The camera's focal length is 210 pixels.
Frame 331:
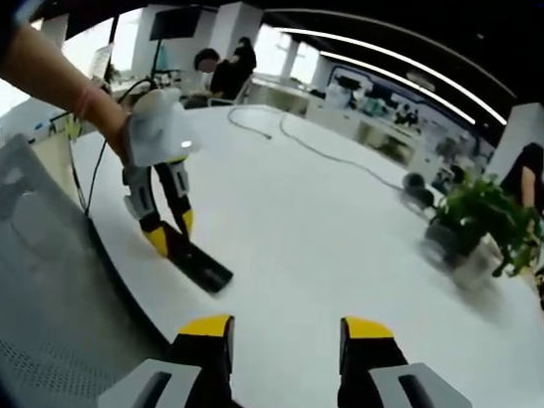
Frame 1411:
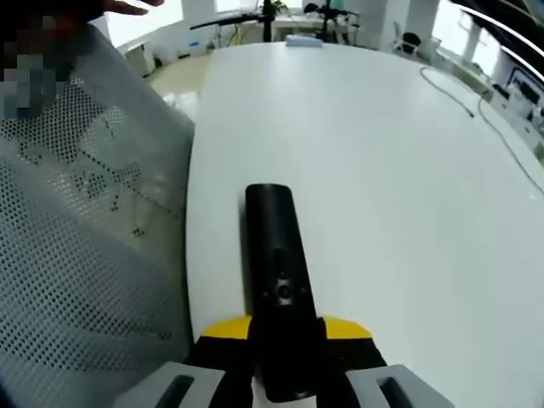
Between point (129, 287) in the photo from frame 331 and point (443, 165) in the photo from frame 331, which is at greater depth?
point (443, 165) in the photo from frame 331
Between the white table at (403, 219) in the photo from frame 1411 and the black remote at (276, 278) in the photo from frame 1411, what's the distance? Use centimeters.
12.5 cm
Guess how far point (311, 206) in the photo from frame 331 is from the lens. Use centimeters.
44.5 cm
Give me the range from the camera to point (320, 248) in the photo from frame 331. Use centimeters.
34.7 cm
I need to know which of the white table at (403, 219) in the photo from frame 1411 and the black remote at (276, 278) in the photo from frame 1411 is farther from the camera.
the white table
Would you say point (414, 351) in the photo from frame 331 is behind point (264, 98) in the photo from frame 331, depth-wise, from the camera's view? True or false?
false
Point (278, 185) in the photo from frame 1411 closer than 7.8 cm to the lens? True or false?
false
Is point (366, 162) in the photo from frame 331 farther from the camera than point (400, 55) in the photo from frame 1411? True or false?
false
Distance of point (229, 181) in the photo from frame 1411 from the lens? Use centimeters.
18.9 cm
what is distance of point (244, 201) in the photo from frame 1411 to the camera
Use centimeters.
17.5 cm
